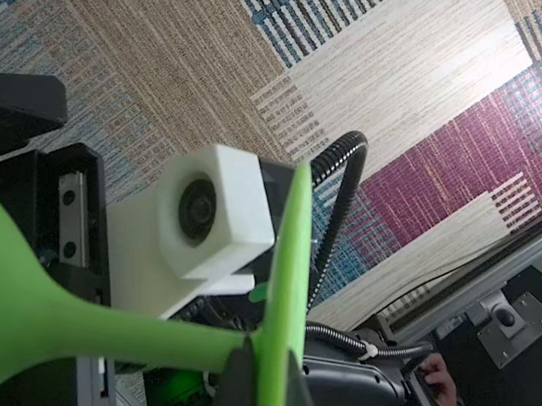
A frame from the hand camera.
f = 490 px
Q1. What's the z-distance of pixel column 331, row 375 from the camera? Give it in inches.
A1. about 17.0 in

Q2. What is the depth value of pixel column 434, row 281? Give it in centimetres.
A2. about 84.8 cm

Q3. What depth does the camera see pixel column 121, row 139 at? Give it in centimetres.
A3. about 69.4 cm

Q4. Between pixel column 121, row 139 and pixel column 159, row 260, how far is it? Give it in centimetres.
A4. about 55.0 cm

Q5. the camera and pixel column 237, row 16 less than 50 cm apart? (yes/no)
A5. no

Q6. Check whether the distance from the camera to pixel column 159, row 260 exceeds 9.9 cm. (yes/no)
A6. yes

